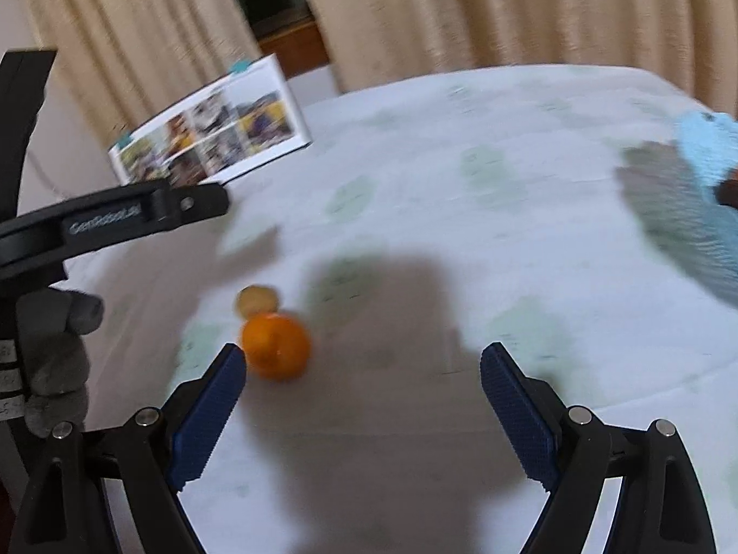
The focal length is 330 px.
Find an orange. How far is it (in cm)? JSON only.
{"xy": [276, 346], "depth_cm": 16.2}
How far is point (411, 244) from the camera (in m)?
0.227
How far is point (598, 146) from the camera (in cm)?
24.1
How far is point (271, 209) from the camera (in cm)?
33.2
